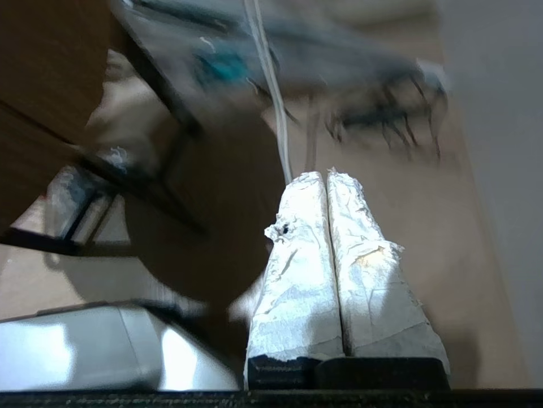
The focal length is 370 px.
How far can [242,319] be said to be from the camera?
678mm

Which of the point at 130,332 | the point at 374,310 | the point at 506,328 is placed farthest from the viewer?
the point at 506,328

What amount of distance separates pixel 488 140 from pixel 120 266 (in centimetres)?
72.4

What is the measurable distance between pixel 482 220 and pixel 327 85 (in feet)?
1.30

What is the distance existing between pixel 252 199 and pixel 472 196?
0.42m

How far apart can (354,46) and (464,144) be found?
280 millimetres

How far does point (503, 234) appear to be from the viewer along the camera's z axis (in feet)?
1.94

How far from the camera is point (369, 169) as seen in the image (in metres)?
0.70

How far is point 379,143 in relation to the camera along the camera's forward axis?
70.3 cm

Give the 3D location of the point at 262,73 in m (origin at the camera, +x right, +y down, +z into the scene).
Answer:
(-0.016, -0.238, 0.670)

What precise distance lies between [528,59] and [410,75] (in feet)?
0.90

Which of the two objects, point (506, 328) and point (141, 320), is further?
point (506, 328)

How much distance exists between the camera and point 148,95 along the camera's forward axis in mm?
814

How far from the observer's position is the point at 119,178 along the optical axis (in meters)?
0.44

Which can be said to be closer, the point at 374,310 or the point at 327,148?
the point at 374,310

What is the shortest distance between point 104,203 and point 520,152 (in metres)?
0.76

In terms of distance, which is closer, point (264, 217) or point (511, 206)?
point (511, 206)

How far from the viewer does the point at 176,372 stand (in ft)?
1.43

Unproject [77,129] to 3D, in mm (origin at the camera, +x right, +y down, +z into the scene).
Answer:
(-156, -60, 301)

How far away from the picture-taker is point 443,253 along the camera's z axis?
0.64 meters

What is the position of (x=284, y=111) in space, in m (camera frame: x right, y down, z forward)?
(0.028, -0.188, 0.745)

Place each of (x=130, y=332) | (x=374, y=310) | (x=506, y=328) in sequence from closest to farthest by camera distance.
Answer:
(x=374, y=310) < (x=130, y=332) < (x=506, y=328)

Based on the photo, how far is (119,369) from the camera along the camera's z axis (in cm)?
44.0
